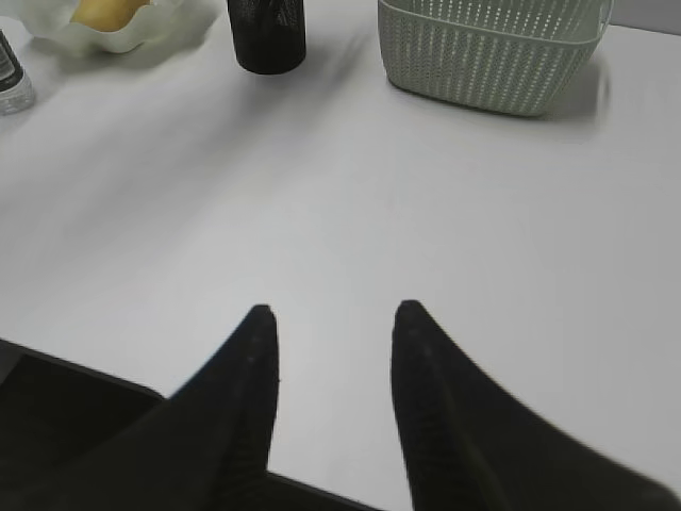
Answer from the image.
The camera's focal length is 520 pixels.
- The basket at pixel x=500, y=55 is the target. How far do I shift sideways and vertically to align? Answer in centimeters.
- 14.8 centimeters right, then 2.7 centimeters up
